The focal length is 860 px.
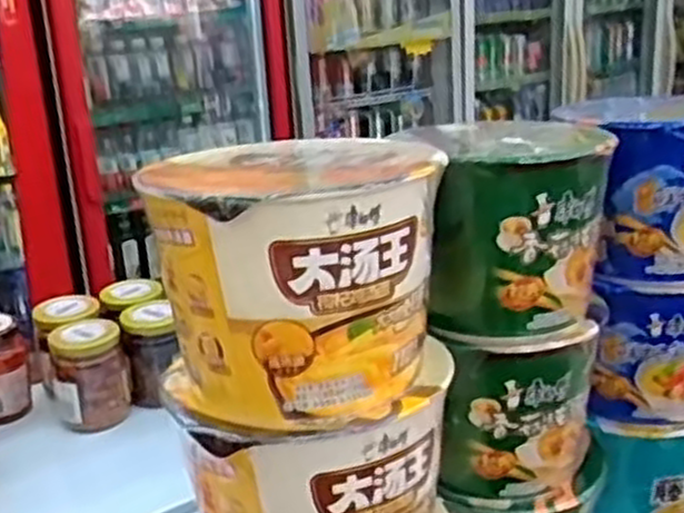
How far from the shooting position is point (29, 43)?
216.1 centimetres

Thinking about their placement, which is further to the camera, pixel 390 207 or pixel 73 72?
pixel 73 72

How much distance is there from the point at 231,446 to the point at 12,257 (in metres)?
2.204

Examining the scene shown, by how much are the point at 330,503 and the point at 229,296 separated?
0.107 meters

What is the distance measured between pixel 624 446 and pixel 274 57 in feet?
7.203

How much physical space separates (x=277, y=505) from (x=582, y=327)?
0.658 feet

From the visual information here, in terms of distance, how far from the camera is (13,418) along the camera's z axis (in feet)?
2.845

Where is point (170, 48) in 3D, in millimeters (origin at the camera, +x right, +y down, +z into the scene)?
(-507, -616, 2535)

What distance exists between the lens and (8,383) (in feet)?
2.760

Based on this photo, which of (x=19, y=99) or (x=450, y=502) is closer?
(x=450, y=502)

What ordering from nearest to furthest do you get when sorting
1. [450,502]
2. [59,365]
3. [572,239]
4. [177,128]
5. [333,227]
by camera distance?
[333,227], [572,239], [450,502], [59,365], [177,128]

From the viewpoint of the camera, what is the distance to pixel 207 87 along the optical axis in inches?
103.66

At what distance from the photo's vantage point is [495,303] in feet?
1.552

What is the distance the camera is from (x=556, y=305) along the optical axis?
1.548ft

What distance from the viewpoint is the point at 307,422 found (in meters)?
0.384

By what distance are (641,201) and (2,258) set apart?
2.192 metres

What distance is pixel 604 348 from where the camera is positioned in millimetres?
570

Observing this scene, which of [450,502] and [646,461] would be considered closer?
[450,502]

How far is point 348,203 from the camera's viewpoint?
1.149 feet

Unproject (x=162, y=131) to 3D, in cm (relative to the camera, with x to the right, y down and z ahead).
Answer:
(-53.6, -37.3, 257.1)

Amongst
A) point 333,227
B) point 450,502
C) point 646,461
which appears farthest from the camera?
point 646,461

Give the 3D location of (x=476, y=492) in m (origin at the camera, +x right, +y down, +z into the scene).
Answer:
(0.081, 0.141, 0.516)

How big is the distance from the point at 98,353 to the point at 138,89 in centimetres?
181.0
